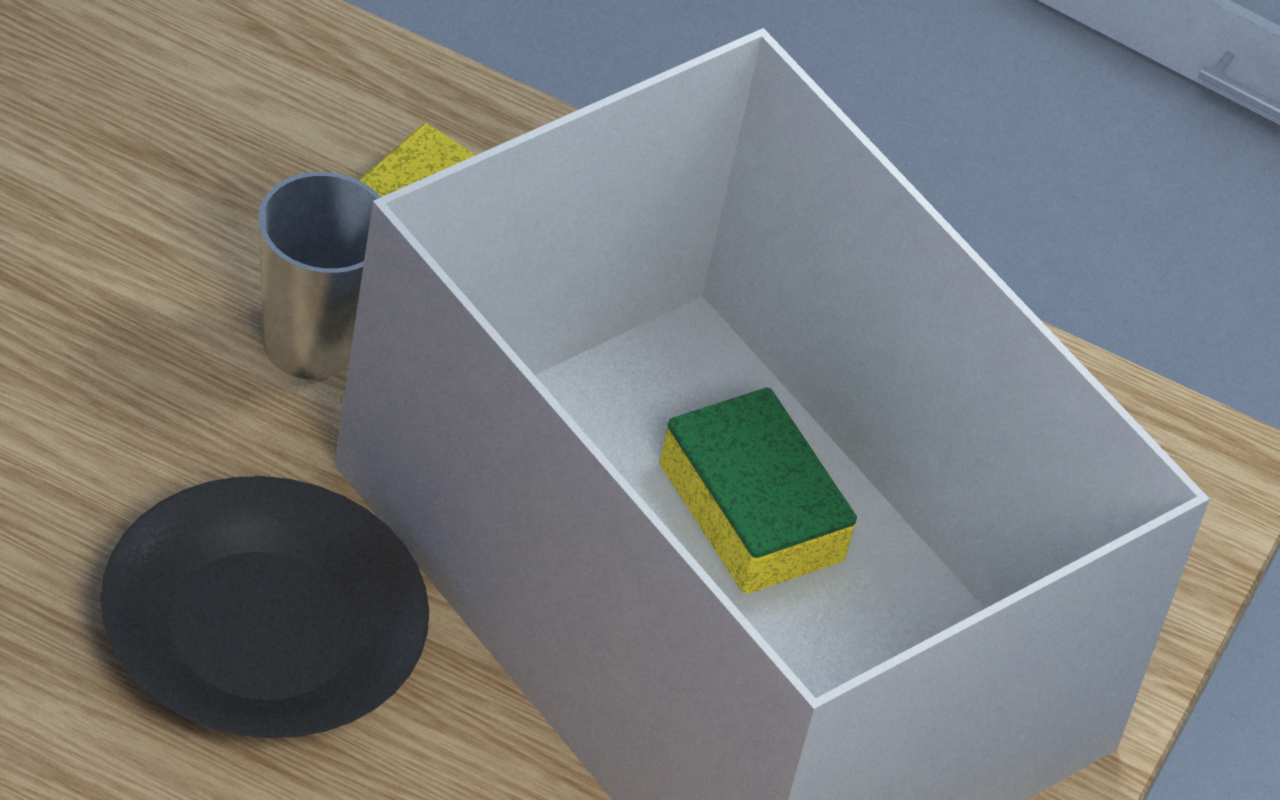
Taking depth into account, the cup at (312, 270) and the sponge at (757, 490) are 0.3 metres apart.
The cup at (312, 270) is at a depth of 2.6 metres.
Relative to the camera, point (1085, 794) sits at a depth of 2.6 metres.
